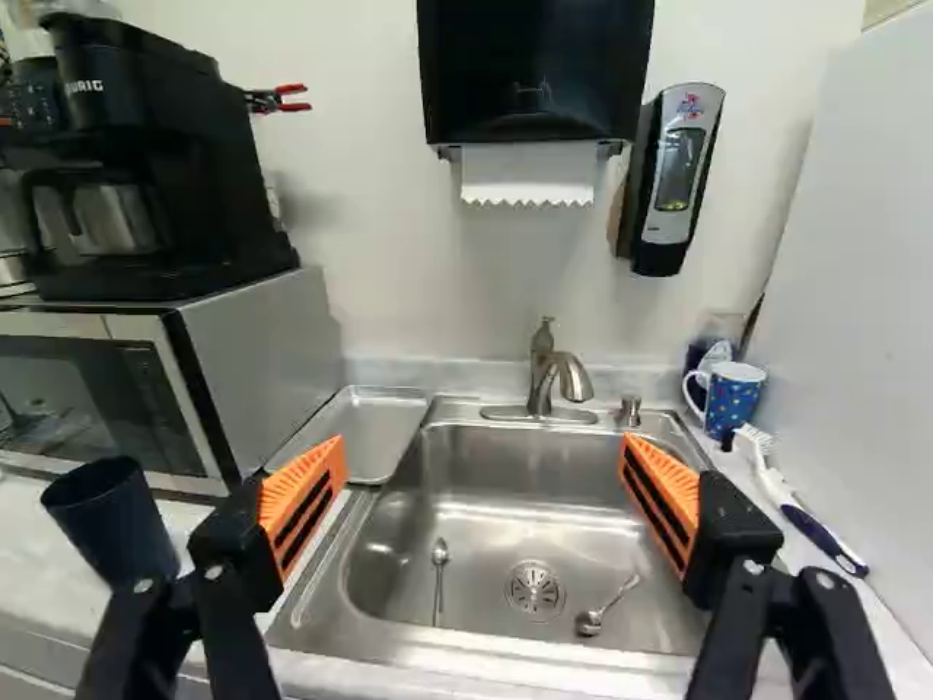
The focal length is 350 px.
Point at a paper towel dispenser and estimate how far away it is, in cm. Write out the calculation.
Location: (516, 69)
Endpoints: (422, 77), (645, 77)
Span in pixels = 645 - 422 = 223 px
Actual span ≈ 27.5 cm
Depth = focal length · actual span / span in pixels = 350 · 27.5 / 223 = 43.2 cm
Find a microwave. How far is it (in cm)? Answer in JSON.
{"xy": [196, 387], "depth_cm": 44.9}
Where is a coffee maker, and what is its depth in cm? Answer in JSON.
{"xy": [127, 134], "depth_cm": 39.6}
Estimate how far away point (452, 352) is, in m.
0.800
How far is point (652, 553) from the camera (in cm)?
64.9
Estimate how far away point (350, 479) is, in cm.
57.4
